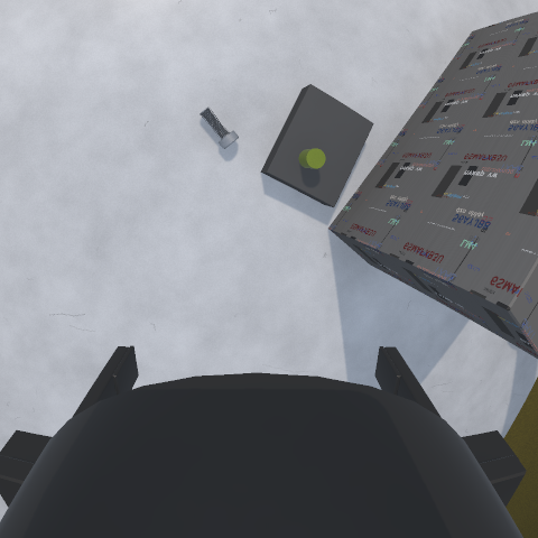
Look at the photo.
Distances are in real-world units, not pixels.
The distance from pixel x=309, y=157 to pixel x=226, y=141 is 2.0 inches.
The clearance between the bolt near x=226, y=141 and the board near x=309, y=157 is 0.9 inches.
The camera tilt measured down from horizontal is 69°.
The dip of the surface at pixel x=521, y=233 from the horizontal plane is 90°.
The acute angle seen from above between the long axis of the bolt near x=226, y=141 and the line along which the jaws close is 50°.
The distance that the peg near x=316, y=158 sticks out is 0.6 inches.
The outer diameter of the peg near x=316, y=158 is 0.5 inches.
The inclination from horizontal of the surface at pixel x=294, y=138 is 0°.
